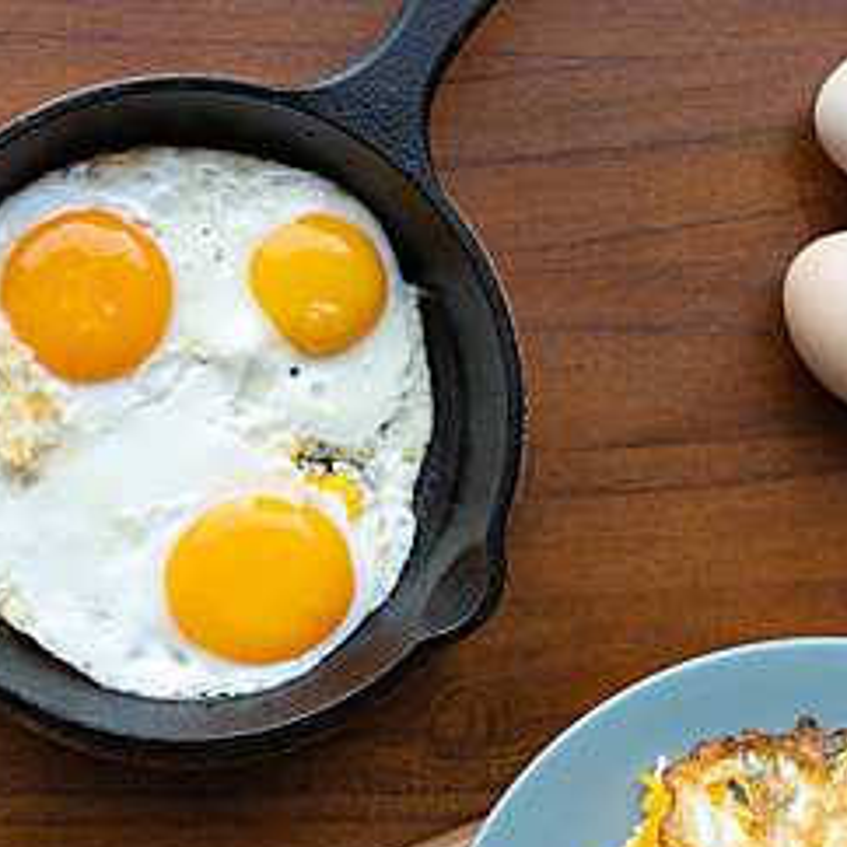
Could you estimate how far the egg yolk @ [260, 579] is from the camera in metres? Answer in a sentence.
The camera is 0.683 metres from the egg yolk @ [260, 579].
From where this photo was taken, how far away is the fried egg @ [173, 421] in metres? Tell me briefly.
Depth: 0.688 metres.
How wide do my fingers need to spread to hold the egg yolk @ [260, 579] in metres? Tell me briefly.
Close to 0.045 metres.
